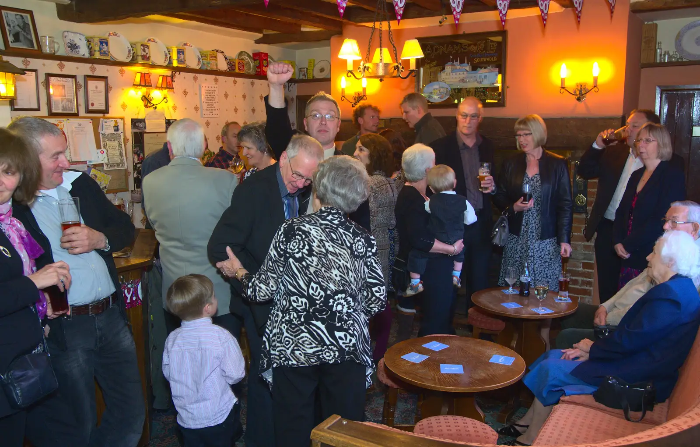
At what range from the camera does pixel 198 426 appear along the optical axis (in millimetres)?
2562

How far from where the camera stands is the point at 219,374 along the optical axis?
256 cm

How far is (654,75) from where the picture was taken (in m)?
6.65

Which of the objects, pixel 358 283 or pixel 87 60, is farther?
pixel 87 60

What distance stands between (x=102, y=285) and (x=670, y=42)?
6780 millimetres

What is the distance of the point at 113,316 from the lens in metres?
2.51

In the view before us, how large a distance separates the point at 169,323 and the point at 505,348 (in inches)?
79.5

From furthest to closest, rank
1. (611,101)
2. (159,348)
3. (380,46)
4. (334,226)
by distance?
(611,101)
(380,46)
(159,348)
(334,226)

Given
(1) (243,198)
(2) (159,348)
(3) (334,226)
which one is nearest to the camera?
(3) (334,226)

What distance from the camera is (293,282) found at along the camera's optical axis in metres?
2.12

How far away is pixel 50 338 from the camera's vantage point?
2.29 m

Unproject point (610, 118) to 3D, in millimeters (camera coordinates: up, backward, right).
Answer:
(1124, -5895, 2799)

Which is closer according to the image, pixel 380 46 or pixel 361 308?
pixel 361 308

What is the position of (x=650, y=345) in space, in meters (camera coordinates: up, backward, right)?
(-0.57, -2.58, 1.41)

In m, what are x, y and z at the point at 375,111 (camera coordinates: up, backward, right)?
(1.21, -5.96, 0.27)

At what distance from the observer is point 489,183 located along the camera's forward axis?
416cm

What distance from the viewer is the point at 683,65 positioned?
21.2 feet

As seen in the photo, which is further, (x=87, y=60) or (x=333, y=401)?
(x=87, y=60)

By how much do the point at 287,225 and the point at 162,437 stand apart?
1.97 meters

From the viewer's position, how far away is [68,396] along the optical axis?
2.34 metres

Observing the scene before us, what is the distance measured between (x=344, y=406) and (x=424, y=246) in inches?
60.2

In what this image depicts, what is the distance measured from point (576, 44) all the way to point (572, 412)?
4714mm

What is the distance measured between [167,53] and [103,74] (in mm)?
972
